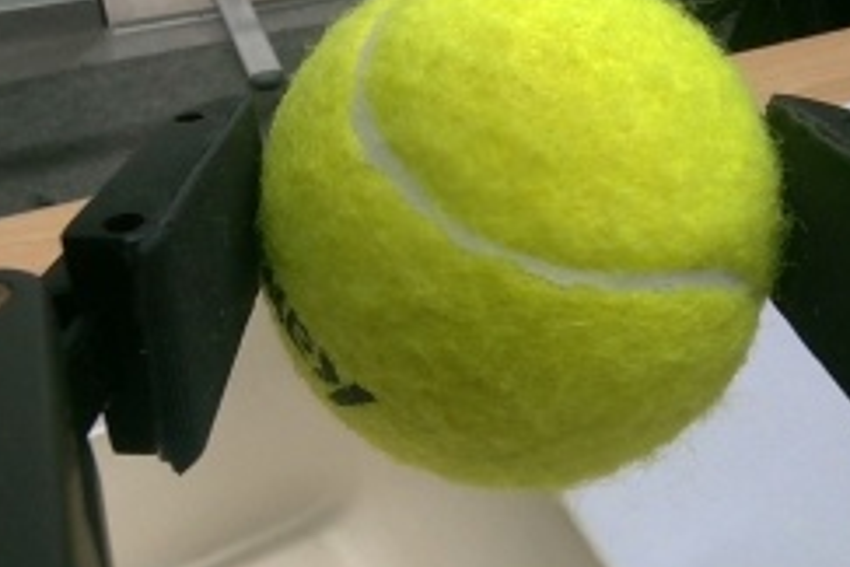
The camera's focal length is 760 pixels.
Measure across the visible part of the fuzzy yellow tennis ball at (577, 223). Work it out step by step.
Physical span: about 5.2 cm
Edge pixels: (264, 206), (777, 235)
Span in the image = sqrt((777 - 264)^2 + (235 - 206)^2) = 514 px
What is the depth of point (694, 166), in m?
0.07
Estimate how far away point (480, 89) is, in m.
0.07
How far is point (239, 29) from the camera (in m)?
1.62
